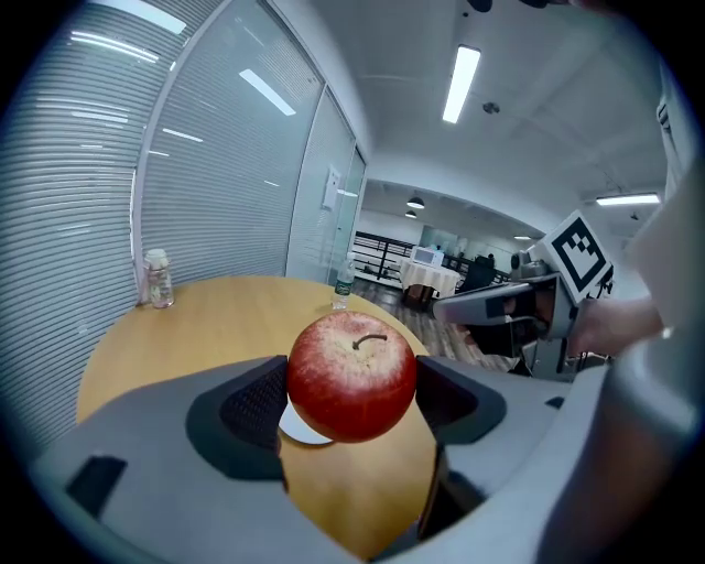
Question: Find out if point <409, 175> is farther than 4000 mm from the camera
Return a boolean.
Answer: false

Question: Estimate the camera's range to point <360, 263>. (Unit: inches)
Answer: 155.0 in

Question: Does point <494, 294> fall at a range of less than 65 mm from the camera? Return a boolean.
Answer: false

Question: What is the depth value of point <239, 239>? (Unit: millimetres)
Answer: 869 mm

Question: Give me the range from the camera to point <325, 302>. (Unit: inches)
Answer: 27.2 in

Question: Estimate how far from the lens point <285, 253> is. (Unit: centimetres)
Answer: 137.9 cm

